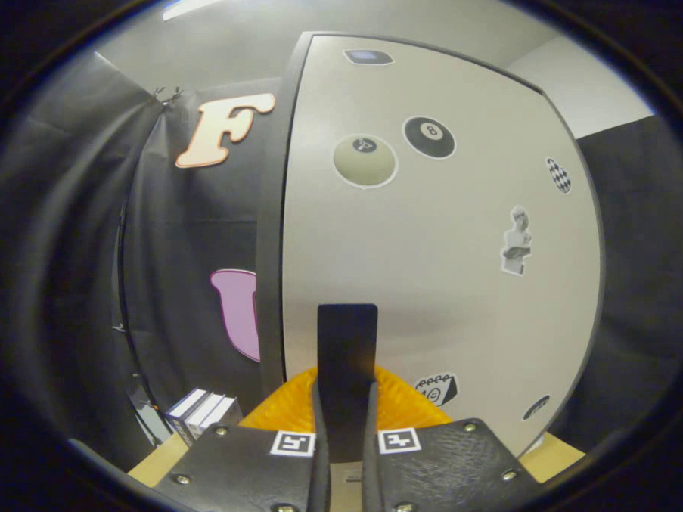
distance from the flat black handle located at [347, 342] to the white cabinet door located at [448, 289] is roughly 0.086 m
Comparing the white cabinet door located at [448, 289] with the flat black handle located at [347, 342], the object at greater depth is the white cabinet door.
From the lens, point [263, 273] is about 0.145 m away.
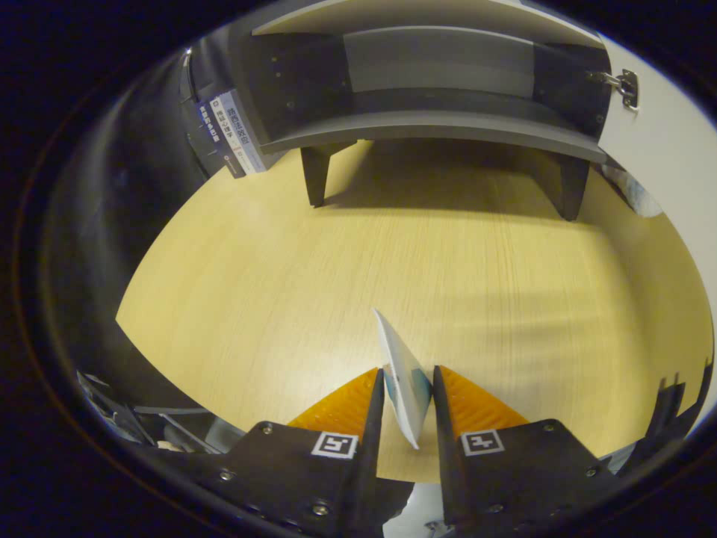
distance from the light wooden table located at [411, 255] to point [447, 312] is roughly 0.075 m
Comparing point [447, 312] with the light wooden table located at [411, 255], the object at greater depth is the light wooden table located at [411, 255].
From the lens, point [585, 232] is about 0.193 m away.
